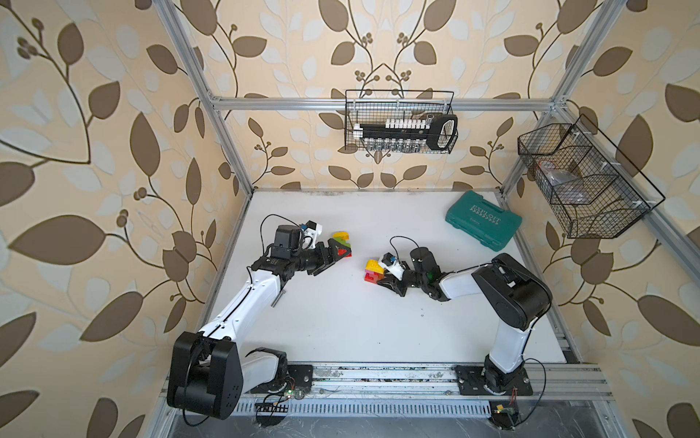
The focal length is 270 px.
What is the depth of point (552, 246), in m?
0.980
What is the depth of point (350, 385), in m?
0.752
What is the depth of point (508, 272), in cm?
57.5
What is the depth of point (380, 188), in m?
1.260
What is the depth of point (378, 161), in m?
1.147
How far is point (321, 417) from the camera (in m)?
0.706
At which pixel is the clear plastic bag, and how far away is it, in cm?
(554, 176), 73.9 cm
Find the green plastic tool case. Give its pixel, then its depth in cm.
(493, 226), 105.0 cm
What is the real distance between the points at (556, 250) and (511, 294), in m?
0.605
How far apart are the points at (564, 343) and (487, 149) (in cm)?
72.6
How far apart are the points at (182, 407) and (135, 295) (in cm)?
38.3
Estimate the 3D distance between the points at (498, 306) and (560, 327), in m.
0.572
